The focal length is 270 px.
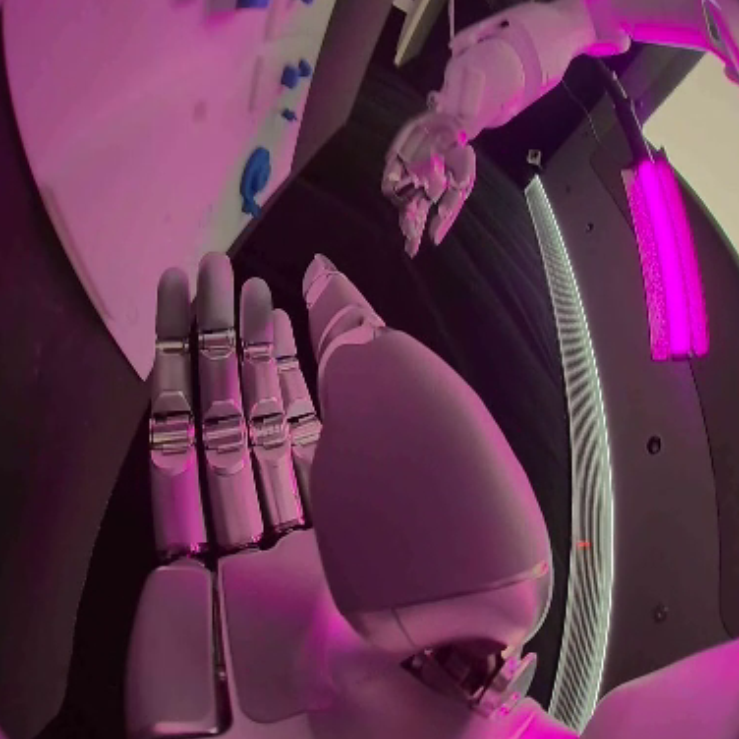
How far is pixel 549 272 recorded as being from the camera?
213.8 cm

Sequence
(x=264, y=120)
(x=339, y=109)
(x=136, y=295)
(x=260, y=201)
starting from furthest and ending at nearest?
1. (x=339, y=109)
2. (x=260, y=201)
3. (x=264, y=120)
4. (x=136, y=295)

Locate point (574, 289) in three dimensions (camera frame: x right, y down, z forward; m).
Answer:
(1.730, -0.527, 1.803)

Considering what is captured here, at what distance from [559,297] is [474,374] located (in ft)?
5.304

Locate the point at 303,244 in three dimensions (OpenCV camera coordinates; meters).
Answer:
(-0.202, -0.311, 0.767)

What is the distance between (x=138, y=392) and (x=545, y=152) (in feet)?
12.596

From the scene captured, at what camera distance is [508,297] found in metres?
1.469

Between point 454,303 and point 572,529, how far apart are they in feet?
4.308

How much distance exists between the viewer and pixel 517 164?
2.573 m

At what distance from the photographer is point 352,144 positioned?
1.103 metres

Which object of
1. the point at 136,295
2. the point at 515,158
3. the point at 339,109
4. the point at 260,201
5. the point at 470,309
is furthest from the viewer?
the point at 515,158

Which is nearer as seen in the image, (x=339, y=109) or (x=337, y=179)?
(x=339, y=109)

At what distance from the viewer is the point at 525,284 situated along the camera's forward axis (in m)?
1.728

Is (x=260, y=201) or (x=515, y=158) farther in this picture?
(x=515, y=158)

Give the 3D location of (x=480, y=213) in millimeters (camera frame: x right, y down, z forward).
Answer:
(789, -874, 1647)

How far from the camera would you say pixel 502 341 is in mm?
1273

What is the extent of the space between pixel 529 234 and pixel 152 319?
2965mm

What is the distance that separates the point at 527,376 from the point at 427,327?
0.787 metres

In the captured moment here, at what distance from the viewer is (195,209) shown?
0.696ft

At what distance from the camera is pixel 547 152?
7.748ft

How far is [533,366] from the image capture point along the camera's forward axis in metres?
1.422

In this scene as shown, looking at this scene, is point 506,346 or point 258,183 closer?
point 258,183

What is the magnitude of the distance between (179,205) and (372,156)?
48.24 inches
